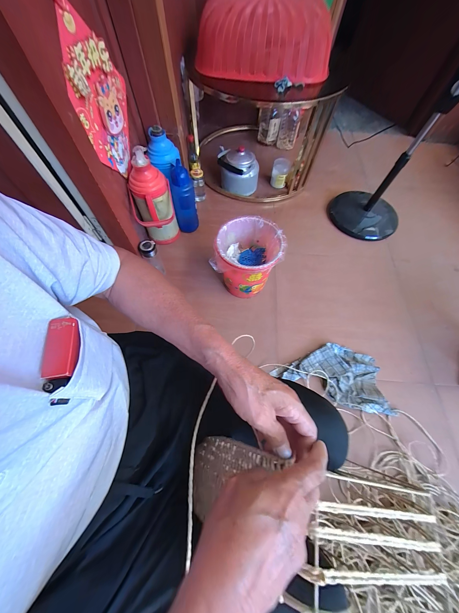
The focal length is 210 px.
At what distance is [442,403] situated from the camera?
30.41 inches

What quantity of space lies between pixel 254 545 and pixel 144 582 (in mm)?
204

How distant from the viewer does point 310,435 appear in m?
0.263

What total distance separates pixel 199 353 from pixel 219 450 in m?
0.185

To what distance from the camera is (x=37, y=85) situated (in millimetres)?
395

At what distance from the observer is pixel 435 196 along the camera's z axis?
120.0 cm

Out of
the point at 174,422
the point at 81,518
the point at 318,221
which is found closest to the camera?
the point at 81,518

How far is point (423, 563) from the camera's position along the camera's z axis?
515mm

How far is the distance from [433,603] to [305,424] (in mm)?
693

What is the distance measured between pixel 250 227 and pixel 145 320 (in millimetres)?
669

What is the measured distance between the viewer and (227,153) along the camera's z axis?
3.681 feet

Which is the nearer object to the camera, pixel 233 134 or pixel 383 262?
pixel 383 262

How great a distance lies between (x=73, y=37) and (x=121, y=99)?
20.9cm

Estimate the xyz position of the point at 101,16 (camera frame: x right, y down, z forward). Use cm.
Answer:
(-34.4, -77.6, 56.6)

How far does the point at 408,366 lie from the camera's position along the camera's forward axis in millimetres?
823

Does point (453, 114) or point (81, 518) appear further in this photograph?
point (453, 114)

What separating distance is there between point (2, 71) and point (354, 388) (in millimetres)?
1207

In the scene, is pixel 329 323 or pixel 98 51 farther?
pixel 329 323

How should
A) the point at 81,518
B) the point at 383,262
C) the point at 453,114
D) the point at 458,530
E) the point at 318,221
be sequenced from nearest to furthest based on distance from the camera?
1. the point at 81,518
2. the point at 458,530
3. the point at 383,262
4. the point at 318,221
5. the point at 453,114

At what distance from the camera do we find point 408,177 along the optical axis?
1.212 meters

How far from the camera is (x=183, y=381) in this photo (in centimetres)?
34.8

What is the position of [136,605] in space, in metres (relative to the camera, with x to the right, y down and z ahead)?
(-0.108, 0.347, 0.245)

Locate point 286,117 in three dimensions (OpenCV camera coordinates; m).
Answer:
(0.354, -1.179, 1.319)
